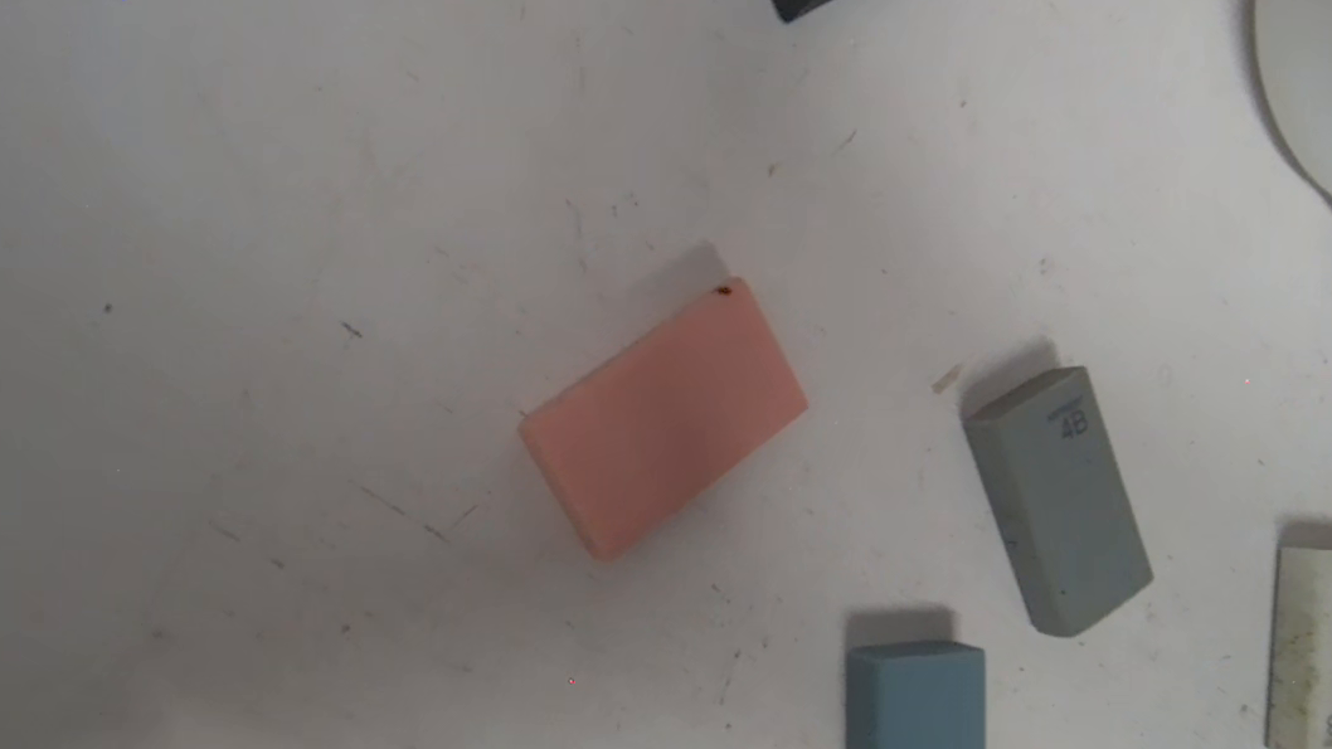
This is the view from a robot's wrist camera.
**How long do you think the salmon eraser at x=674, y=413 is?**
1.8in

